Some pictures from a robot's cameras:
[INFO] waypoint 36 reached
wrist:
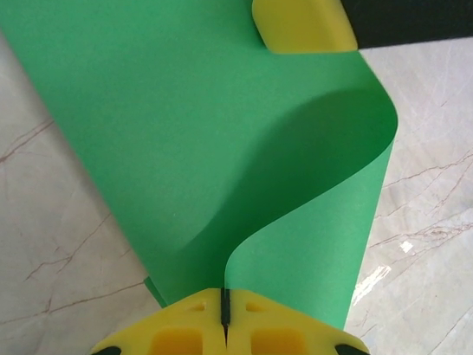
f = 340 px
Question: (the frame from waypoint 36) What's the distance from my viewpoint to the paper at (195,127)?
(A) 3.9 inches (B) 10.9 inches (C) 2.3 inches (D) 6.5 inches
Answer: A

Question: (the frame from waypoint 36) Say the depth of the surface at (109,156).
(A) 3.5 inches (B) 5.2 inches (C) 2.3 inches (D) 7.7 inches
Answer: A

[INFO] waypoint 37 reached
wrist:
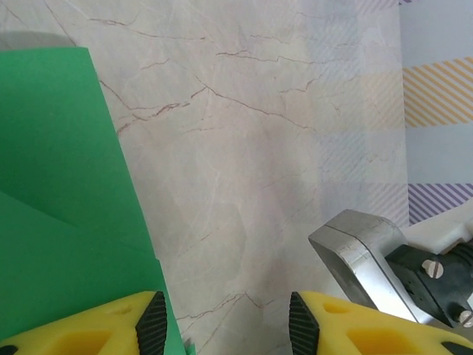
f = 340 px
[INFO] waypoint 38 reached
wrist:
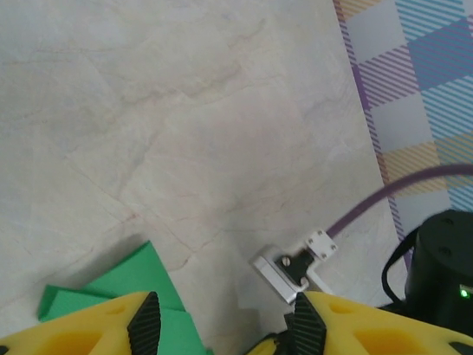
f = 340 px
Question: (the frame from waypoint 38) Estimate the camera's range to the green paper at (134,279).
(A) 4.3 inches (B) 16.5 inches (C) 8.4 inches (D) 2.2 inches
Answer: C

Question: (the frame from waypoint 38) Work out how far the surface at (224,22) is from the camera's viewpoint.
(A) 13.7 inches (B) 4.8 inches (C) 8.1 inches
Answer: A

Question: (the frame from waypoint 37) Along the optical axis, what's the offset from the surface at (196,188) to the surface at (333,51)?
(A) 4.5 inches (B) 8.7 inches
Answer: A

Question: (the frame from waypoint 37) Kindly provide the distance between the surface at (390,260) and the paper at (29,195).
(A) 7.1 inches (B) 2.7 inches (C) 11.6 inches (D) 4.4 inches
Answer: D

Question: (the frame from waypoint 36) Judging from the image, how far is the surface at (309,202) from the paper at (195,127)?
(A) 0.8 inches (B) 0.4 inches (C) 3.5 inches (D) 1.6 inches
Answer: D

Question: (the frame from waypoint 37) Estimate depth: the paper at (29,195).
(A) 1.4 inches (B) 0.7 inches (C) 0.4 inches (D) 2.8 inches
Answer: D

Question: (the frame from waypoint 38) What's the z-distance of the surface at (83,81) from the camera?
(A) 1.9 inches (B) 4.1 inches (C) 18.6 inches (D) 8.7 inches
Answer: D

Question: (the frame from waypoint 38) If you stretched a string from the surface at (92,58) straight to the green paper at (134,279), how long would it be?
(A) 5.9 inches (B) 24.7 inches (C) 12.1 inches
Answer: A

